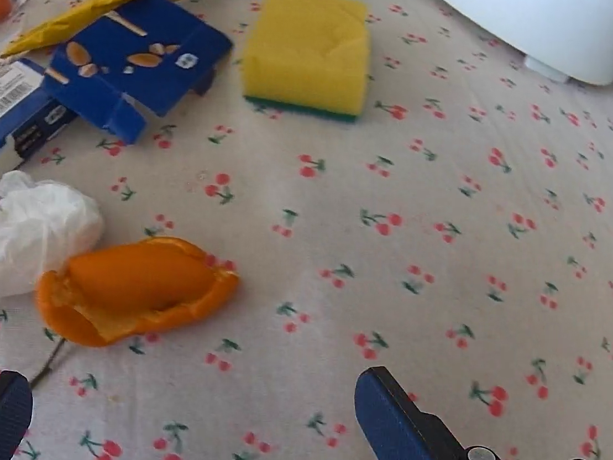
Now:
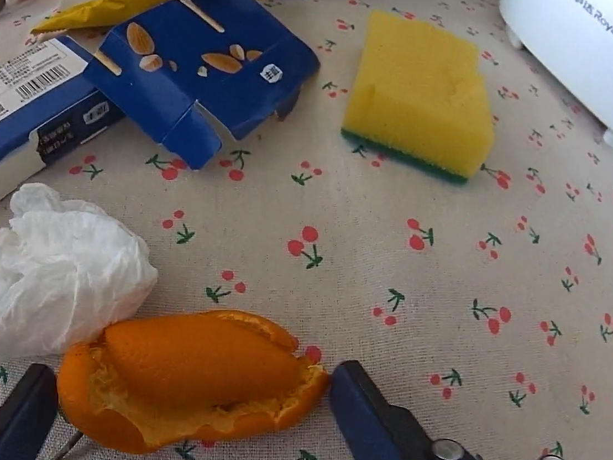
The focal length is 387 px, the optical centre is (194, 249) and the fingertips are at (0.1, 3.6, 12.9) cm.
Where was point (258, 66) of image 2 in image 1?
[175, 57]
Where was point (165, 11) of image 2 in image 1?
[97, 27]
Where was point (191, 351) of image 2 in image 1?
[126, 265]
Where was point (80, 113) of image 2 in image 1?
[43, 116]
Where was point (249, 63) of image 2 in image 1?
[167, 56]
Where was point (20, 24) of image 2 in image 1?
out of view
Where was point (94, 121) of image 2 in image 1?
[55, 121]
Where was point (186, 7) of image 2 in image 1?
[113, 21]
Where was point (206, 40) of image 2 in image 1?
[131, 44]
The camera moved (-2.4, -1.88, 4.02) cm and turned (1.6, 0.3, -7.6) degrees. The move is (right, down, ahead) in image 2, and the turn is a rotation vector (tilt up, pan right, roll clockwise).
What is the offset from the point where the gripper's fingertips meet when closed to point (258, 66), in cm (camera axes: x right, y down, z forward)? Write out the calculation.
In image 1: (175, 57)
Lens distortion: too large to triangulate
Depth by eye ~ 14.3 cm
Right of the camera ~ 2.6 cm
Down from the camera ~ -7.4 cm
Offset = (right, down, depth) - fingertips = (2.6, -7.4, 14.3) - (0.1, 3.6, 12.9) = (2.5, -11.0, 1.4) cm
Between the fingers? no
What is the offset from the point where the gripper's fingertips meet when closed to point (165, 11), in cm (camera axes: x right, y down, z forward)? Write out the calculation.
In image 1: (97, 27)
Lens distortion: too large to triangulate
Depth by eye ~ 13.7 cm
Right of the camera ~ -1.2 cm
Down from the camera ~ -9.8 cm
Offset = (right, down, depth) - fingertips = (-1.2, -9.8, 13.7) - (0.1, 3.6, 12.9) = (-1.3, -13.4, 0.8) cm
Between the fingers? no
